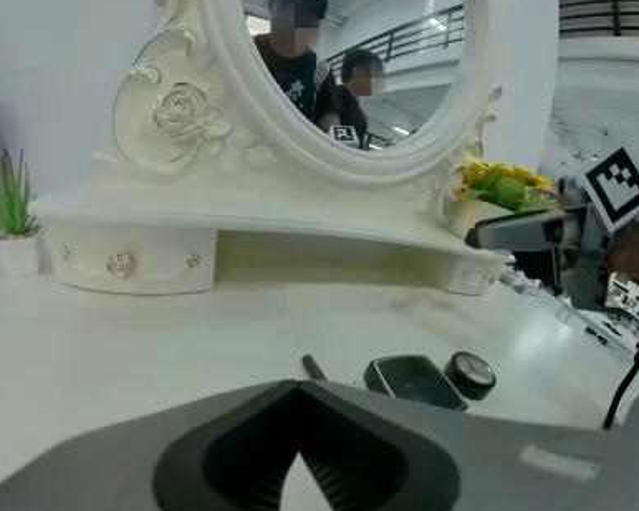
The z-distance from the camera to the spot at <131, 143> is 23.9 cm.
The distance between the lens and the spot at <351, 30> is 414.6 cm.
The nearer to the camera, of the spot at <131, 186> and the spot at <447, 382>, is the spot at <447, 382>.
Measured in 3D, the distance from the spot at <351, 30> to the spot at <221, 202> is 606.4 cm.
For the spot at <221, 202> versus the spot at <136, 405>, the deeper object is the spot at <221, 202>.
A string stretched from the spot at <235, 242> to the spot at <136, 405> would measure 25.1 cm.
